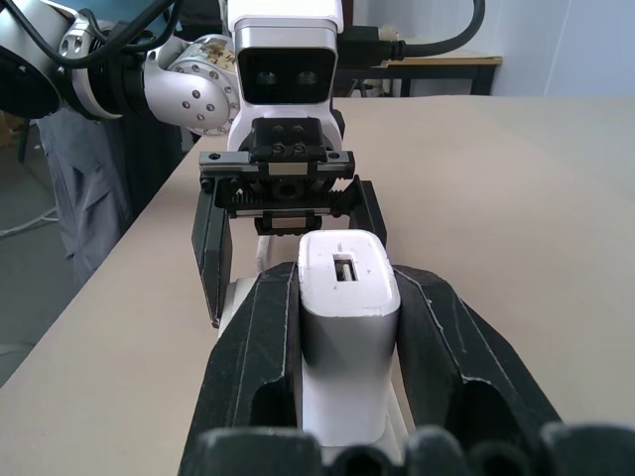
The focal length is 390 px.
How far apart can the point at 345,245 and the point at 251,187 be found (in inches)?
4.22

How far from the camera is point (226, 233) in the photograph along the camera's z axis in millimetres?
166

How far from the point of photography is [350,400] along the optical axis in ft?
0.306

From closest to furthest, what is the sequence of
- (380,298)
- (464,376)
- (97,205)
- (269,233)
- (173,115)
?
(464,376)
(380,298)
(269,233)
(173,115)
(97,205)

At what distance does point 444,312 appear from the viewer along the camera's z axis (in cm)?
7.1

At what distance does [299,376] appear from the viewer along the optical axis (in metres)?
0.072

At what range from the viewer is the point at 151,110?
29.4 centimetres

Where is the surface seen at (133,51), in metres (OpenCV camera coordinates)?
(-0.124, -0.129, 0.268)

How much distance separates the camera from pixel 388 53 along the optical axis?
0.183 meters

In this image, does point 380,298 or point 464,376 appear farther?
point 380,298

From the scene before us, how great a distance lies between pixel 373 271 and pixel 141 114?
276mm

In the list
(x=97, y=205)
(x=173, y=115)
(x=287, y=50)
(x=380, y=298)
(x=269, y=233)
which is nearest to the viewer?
(x=380, y=298)

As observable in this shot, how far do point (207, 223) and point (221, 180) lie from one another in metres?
0.029

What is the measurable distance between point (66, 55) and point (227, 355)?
28.6 centimetres

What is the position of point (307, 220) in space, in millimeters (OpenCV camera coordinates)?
(-3, -9, 209)

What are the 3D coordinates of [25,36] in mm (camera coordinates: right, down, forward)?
(-188, -132, 253)

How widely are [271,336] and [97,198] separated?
90.4cm

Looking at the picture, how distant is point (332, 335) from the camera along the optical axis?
0.081m

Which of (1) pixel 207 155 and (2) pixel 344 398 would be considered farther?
(1) pixel 207 155

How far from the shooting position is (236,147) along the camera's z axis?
0.206m

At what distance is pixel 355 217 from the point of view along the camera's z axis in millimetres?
186

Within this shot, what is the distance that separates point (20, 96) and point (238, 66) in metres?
0.212

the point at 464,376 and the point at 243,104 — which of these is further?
the point at 243,104
